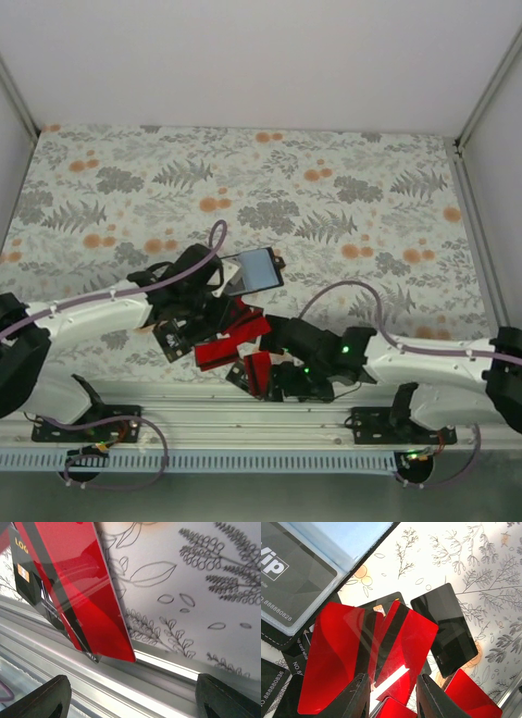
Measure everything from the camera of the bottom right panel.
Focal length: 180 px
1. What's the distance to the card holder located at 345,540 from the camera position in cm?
13.6 cm, roughly.
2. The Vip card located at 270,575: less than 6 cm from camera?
No.
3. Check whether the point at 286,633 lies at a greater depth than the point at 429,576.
No.
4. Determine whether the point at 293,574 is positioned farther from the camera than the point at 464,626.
No.
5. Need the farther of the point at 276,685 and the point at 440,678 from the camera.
Farther: the point at 440,678
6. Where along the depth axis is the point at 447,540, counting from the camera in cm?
19.0 cm, roughly.
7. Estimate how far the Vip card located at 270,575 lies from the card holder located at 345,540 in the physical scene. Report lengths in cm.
That's roughly 5.9 cm.
